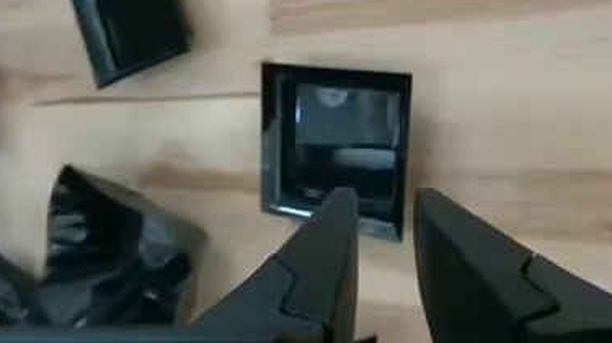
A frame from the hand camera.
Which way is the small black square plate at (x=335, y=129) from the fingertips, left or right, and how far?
Just about 0.015 m left.
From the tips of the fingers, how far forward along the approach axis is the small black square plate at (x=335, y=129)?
Roughly 0.094 m ahead of the tips.
